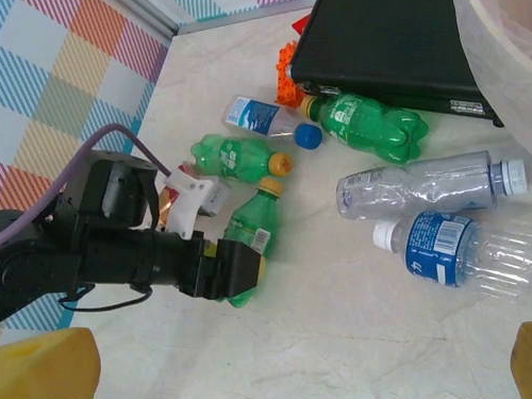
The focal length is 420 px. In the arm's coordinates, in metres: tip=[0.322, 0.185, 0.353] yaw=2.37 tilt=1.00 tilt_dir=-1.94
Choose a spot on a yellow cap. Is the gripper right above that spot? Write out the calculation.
Yellow cap: pixel (279, 162)
Spot straight below the gripper: (507, 371)
Gap right in the image ~ -0.207 m
Gap up in the image ~ 0.241 m
Image right, in the arm's axes = (cos(yaw), sin(yaw)) = (cos(2.37), sin(2.37)) = (-0.717, 0.697)
Image up, in the arm's axes = (-sin(yaw), cos(yaw)) = (-0.697, -0.717)
Move = gap right * image right + gap up * image up = -0.207 * (-0.717, 0.697) + 0.241 * (-0.697, -0.717) = (-0.020, -0.317) m
Target = tip + move = (0.322, 0.185) + (-0.020, -0.317) = (0.302, -0.132) m
Length of the move = sqrt((-0.020)**2 + (-0.317)**2) = 0.318 m
Lined up (within 0.02 m)? 0.318 >= 0.02, so no
